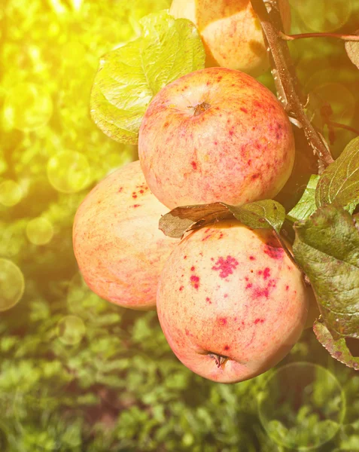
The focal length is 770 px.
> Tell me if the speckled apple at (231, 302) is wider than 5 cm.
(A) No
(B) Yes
B
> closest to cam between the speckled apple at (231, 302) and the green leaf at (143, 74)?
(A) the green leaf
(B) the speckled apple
B
